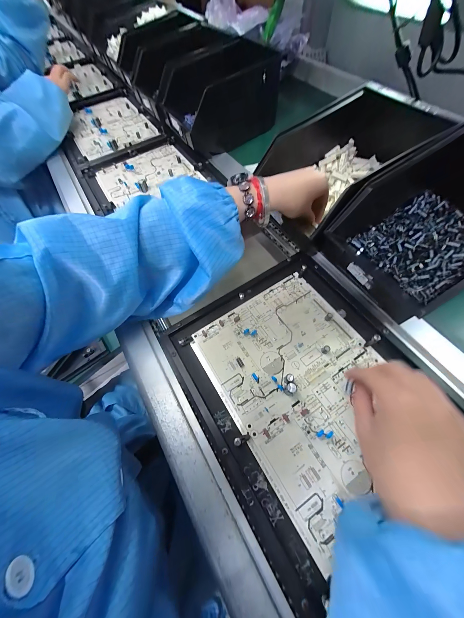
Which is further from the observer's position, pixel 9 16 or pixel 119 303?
pixel 9 16

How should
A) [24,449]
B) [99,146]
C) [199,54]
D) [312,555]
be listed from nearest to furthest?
[24,449] → [312,555] → [199,54] → [99,146]

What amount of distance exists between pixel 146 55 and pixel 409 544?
86.1cm

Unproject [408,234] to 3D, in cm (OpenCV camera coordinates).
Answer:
(26.8, -11.3, 33.7)

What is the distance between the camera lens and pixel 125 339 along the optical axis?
30.7 cm

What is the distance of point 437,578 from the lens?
0.351ft

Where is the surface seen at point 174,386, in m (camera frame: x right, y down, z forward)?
(-0.071, 0.097, 0.276)

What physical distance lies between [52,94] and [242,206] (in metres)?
0.74

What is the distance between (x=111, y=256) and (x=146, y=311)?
0.09 m

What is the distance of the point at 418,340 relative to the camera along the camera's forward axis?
28.4 cm

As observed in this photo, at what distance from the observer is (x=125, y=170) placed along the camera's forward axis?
1.684 ft

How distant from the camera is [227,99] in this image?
43.8 centimetres

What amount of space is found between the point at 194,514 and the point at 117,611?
0.08m

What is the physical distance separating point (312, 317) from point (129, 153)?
0.58m

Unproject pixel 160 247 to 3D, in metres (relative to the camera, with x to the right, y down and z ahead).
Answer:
(-0.079, -0.068, 0.244)

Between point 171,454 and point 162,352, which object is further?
point 162,352

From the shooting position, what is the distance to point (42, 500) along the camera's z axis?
0.561 feet

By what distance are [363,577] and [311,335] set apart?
0.706 feet

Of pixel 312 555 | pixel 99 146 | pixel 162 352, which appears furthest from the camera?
pixel 99 146

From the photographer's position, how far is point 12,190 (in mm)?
559

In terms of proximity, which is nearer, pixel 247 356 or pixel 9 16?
pixel 247 356

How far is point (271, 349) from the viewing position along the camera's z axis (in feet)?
0.98

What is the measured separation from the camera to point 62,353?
267 mm
